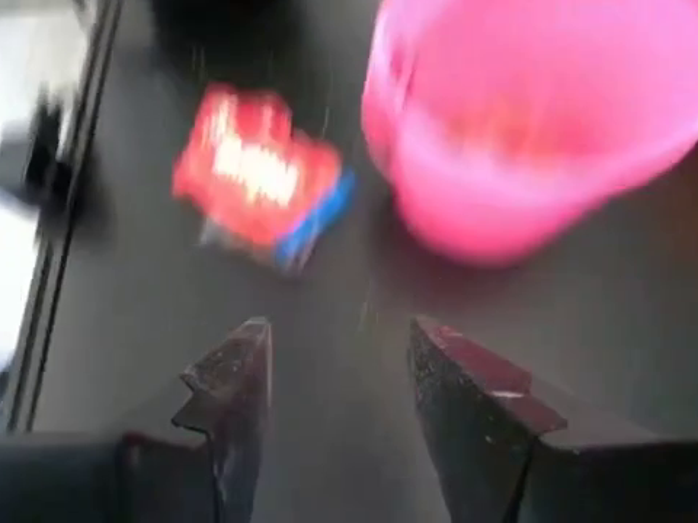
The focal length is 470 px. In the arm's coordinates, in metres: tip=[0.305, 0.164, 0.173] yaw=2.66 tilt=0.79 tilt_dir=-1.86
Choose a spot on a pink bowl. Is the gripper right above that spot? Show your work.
Pink bowl: at (614, 66)
Spot straight below the gripper: (375, 413)
Error right in the picture ~ 0.137 m
Error up in the picture ~ 0.164 m
Picture right, in the arm's axes = (cos(yaw), sin(yaw)) = (cos(2.66), sin(2.66)) = (-0.886, 0.463)
Picture up, in the arm's axes = (-sin(yaw), cos(yaw)) = (-0.463, -0.886)
Move = error right * picture right + error up * picture up = 0.137 * (-0.886, 0.463) + 0.164 * (-0.463, -0.886) = (-0.197, -0.082) m
Target = tip + move = (0.305, 0.164) + (-0.197, -0.082) = (0.108, 0.082) m
Length of the move = sqrt((-0.197)**2 + (-0.082)**2) = 0.213 m
Lined up (within 0.02 m)? 0.213 >= 0.02, so no
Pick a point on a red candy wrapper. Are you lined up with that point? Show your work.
Red candy wrapper: at (259, 175)
Spot straight below the gripper: (375, 413)
Error right in the picture ~ -0.063 m
Error up in the picture ~ 0.143 m
Picture right, in the arm's axes = (cos(yaw), sin(yaw)) = (cos(2.66), sin(2.66)) = (-0.886, 0.463)
Picture up, in the arm's axes = (-sin(yaw), cos(yaw)) = (-0.463, -0.886)
Move = error right * picture right + error up * picture up = -0.063 * (-0.886, 0.463) + 0.143 * (-0.463, -0.886) = (-0.010, -0.156) m
Target = tip + move = (0.305, 0.164) + (-0.010, -0.156) = (0.295, 0.008) m
Length of the move = sqrt((-0.010)**2 + (-0.156)**2) = 0.156 m
Lined up (within 0.02 m)? 0.156 >= 0.02, so no
